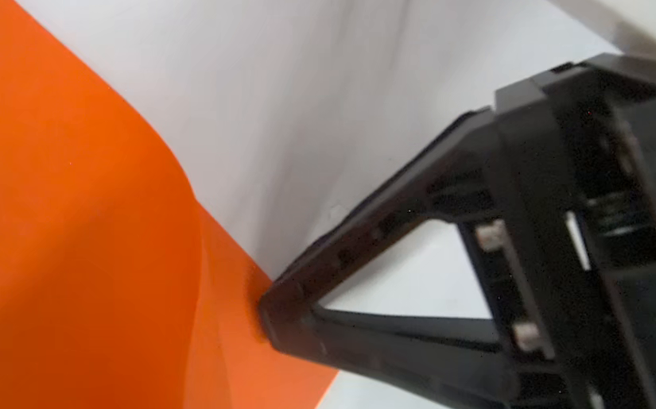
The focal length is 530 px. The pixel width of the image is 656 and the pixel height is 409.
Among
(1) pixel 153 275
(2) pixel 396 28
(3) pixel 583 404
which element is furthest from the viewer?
(2) pixel 396 28

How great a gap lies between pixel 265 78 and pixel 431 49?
7.3cm

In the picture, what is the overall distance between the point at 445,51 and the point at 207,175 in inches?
4.32

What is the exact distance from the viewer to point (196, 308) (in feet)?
0.492

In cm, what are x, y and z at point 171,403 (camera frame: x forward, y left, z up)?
(14.4, 4.4, -5.2)

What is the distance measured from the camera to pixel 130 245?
14.1 centimetres

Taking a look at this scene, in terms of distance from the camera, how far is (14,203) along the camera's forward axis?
12.3cm

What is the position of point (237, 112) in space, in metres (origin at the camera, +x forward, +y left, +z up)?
(0.164, 0.029, 0.027)

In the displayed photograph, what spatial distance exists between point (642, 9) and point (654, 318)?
48 mm

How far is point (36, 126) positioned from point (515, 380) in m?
0.125

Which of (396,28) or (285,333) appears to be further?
(396,28)

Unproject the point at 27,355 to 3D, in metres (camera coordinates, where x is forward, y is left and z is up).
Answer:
(0.123, 0.076, -0.036)

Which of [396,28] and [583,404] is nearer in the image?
[583,404]

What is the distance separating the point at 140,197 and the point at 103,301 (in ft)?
0.094

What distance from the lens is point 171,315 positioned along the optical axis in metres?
0.146

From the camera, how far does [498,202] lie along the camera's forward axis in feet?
0.377

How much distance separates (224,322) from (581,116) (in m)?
0.099

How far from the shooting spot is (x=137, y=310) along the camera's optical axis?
0.461 ft

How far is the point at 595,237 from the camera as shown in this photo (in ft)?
0.349

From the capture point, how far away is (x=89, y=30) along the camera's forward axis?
0.138 metres

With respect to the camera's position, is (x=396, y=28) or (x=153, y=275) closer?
(x=153, y=275)

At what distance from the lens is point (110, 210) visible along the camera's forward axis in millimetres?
138

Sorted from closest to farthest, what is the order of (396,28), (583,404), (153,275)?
(583,404), (153,275), (396,28)
